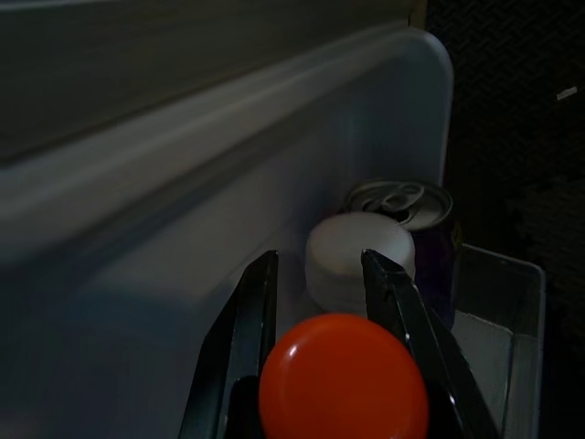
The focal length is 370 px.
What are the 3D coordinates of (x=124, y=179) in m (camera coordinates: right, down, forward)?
(-0.044, -0.010, 0.093)

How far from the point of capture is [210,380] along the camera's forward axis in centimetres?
6.6

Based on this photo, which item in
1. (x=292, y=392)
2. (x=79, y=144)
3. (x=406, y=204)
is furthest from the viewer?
(x=406, y=204)

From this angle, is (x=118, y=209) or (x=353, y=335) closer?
(x=353, y=335)

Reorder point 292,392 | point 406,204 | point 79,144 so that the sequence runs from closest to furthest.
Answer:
1. point 292,392
2. point 79,144
3. point 406,204

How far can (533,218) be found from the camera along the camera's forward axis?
0.76 m

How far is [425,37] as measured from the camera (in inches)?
8.14

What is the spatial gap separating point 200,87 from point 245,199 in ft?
0.19

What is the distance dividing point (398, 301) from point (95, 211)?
0.07 metres

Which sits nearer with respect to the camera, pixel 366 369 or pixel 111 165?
pixel 366 369

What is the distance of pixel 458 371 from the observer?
0.07 metres

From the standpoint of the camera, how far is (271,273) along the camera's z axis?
0.303 ft

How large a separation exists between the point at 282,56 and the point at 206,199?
0.07 metres

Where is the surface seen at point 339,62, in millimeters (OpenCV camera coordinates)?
(20, -73, 170)

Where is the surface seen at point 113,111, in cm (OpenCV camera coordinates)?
(-4.7, -2.8, 9.4)

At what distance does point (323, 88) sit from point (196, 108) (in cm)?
6.9

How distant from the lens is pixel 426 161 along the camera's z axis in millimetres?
236

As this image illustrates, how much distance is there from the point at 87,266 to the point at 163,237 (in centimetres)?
2.8

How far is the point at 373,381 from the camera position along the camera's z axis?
62mm

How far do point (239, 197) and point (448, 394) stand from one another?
0.12 metres

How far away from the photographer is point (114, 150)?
9.2cm

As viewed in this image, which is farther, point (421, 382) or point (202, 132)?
point (202, 132)

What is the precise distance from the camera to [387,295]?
86mm
